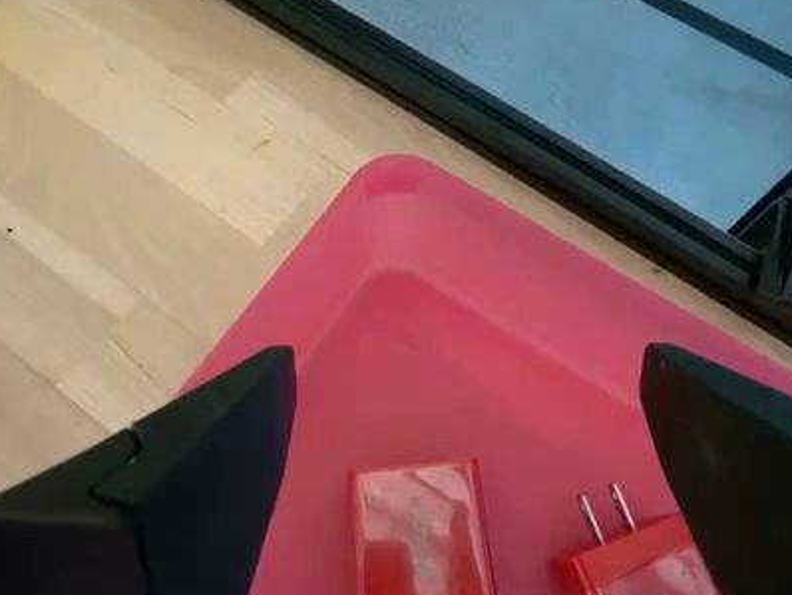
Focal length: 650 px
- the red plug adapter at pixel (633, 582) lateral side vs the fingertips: Right.
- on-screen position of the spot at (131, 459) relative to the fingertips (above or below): Below.
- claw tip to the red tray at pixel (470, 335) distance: 16 centimeters.
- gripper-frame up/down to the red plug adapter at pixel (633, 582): Down 12 centimeters.
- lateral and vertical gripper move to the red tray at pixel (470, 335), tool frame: Right 1 centimeter, down 7 centimeters.
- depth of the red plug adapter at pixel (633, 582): 21 centimeters.
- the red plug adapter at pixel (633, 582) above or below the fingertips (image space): Below.
